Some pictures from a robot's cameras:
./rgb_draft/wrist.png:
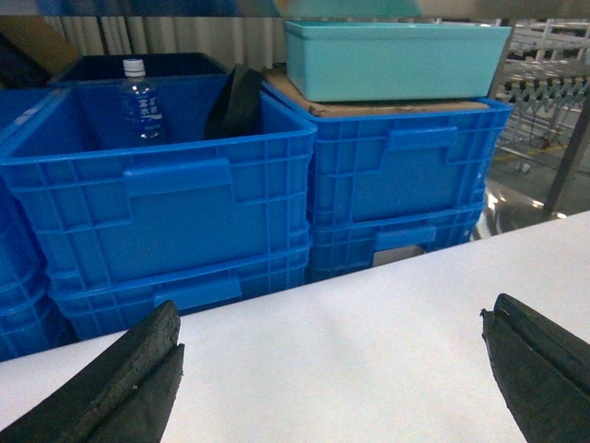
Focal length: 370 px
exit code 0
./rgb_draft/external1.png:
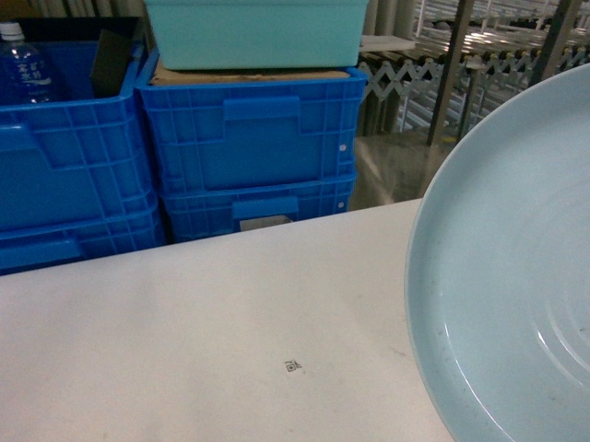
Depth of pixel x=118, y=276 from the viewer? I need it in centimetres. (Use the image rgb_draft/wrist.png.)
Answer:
About 41.6 cm.
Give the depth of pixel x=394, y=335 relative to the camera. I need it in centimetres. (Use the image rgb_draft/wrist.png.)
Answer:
About 42.5 cm.
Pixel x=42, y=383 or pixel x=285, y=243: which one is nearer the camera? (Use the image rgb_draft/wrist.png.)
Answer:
Pixel x=42, y=383.
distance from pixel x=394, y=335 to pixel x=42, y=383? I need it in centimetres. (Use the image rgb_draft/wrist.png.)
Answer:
About 36.9 cm.
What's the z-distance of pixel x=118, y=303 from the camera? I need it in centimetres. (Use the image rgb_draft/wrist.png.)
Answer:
About 42.9 cm.
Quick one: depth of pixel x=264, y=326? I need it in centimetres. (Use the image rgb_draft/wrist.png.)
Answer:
About 43.6 cm.
